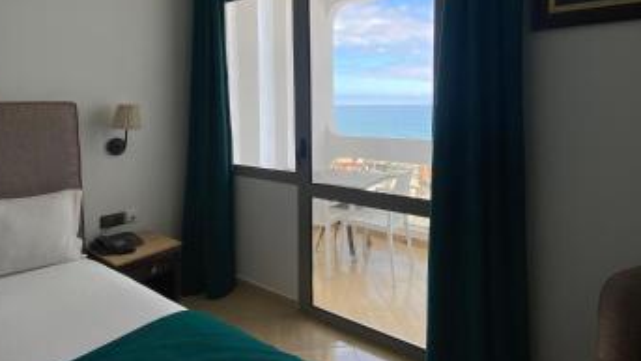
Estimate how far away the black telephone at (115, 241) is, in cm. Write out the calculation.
Edges: (89, 248), (142, 240)
Real size across the line of sight ≈ 32.4 cm
Size in the image = √((142 - 89)² + (248 - 240)²) = 54 px
Focal length ≈ 400 px
Distance = focal length · real size / size in the image = 400 · 32.4 / 54 = 240.0 cm
